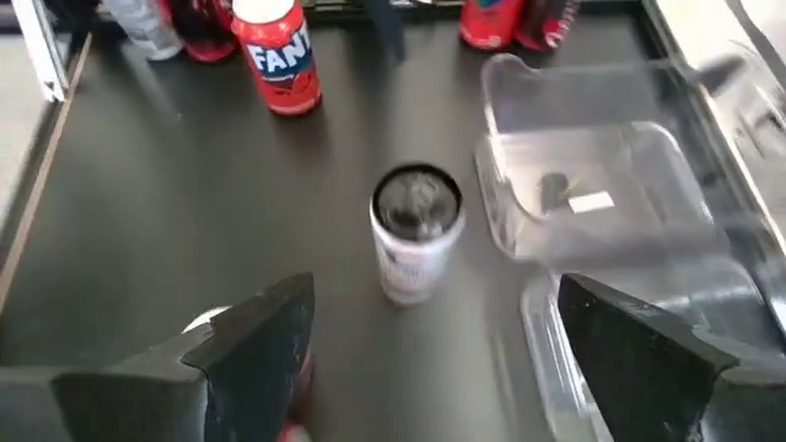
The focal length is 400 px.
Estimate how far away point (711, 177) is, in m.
0.42
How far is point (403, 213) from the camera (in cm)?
24.0
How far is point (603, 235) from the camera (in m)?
0.40
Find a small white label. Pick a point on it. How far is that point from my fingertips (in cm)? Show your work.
Where the fingertips would meet: pixel (437, 292), depth ≈ 10.9 cm
Small white label: pixel (590, 201), depth ≈ 41.6 cm
Forward = object depth − fingertip depth = 41.6 − 10.9 = 30.7 cm
Right of the fingertips ≈ 18.9 cm
Down from the fingertips ≈ -4.2 cm
Straight-line distance = √(forward² + right² + down²) = √(30.7² + 18.9² + (-4.2)²) = 36.3 cm
